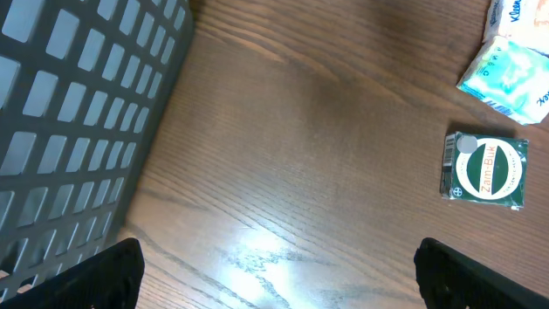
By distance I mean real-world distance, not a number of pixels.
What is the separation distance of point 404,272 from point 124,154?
0.297m

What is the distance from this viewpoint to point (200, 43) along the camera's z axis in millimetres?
324

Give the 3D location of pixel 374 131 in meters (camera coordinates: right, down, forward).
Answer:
(0.103, -0.024, 0.294)

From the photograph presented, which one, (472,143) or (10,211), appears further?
(472,143)

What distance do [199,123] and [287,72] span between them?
113 millimetres

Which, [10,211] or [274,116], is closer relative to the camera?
[10,211]

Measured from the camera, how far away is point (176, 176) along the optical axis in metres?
0.319

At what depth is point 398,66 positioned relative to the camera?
0.294 meters

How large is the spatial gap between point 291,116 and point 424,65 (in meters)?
0.146

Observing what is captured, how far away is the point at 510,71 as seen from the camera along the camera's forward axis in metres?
0.253

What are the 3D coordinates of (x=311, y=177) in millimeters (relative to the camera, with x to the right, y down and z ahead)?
(39, 24, 300)

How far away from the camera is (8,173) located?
15.2 cm

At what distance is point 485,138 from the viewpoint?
0.256 m

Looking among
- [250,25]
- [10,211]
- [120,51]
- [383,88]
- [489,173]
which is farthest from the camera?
[250,25]

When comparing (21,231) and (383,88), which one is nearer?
(21,231)

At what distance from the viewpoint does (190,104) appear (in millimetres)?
321

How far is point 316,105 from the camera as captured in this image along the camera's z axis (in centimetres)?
30.3

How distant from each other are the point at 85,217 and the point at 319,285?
229mm

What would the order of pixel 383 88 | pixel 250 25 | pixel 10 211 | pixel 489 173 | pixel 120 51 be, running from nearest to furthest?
1. pixel 10 211
2. pixel 120 51
3. pixel 489 173
4. pixel 383 88
5. pixel 250 25

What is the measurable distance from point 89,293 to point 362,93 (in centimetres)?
28.4

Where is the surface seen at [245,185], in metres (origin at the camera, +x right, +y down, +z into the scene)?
(-0.031, 0.034, 0.308)

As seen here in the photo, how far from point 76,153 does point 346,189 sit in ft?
0.778

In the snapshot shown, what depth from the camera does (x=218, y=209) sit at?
31.1 cm
